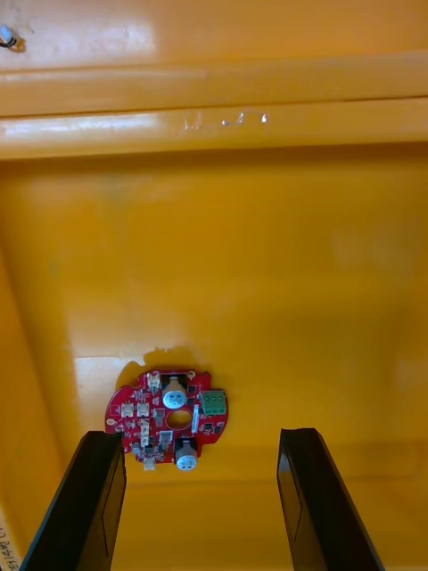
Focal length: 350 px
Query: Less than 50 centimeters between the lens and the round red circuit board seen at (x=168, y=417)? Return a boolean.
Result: True
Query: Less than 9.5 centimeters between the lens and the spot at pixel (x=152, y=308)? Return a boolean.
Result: False
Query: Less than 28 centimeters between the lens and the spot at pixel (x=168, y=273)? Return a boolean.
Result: True
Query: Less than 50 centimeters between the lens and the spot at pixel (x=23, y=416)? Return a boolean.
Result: True
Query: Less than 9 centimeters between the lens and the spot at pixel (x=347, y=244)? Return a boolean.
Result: False
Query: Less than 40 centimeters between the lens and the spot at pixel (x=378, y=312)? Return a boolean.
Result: True
